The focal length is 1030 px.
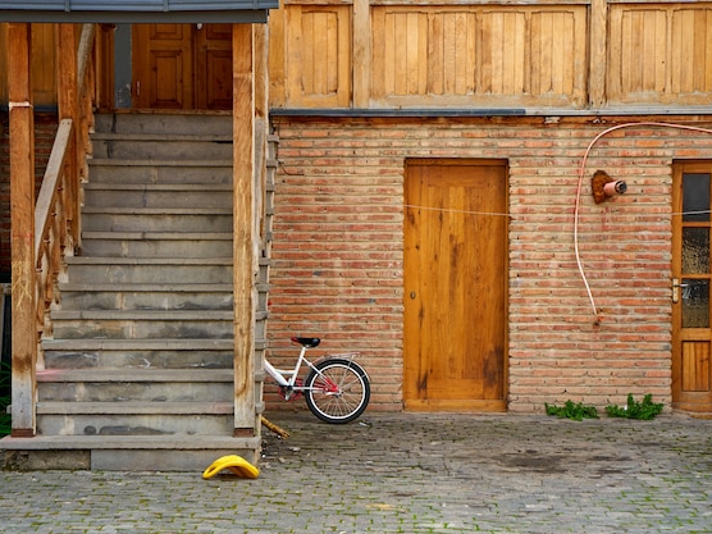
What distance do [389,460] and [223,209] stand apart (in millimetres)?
2940

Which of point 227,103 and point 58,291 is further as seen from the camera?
point 227,103

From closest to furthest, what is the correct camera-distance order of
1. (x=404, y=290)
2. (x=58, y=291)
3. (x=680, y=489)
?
(x=680, y=489) → (x=58, y=291) → (x=404, y=290)

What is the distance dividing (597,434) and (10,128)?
5839 mm

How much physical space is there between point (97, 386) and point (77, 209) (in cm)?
208

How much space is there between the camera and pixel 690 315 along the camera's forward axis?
35.4 feet

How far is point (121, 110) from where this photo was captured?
10.8 metres

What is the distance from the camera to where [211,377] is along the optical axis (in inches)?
330

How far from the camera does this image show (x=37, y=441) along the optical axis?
26.2 ft

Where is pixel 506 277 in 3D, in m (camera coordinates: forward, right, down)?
(10.81, 1.58, 0.11)

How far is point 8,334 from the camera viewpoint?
1051 cm

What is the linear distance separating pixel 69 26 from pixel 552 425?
19.7ft

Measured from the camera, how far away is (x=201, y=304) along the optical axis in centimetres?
918

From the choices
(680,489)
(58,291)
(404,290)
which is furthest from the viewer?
(404,290)

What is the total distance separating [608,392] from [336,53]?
448 cm

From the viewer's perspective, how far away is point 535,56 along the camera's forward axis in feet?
34.7

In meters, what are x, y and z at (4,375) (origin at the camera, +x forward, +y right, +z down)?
(10.43, -3.53, 1.09)

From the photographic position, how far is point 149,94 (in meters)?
12.1

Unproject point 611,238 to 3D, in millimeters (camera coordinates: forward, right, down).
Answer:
(10564, 2624, -289)

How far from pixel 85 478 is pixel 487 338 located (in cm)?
469

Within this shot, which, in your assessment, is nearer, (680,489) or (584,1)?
(680,489)

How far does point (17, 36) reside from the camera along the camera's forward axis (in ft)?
26.5
